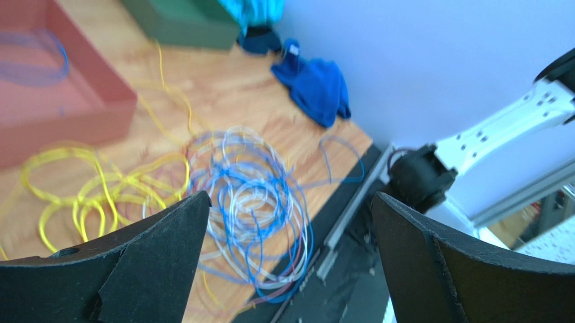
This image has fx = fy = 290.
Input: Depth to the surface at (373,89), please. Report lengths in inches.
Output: 28.9 in
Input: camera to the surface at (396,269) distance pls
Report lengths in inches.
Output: 4.6 in
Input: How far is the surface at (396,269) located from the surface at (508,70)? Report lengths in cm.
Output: 66.8 cm
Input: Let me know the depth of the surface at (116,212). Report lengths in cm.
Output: 28.4 cm
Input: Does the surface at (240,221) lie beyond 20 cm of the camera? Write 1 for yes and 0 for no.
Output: 1
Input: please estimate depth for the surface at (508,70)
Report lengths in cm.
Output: 59.3 cm
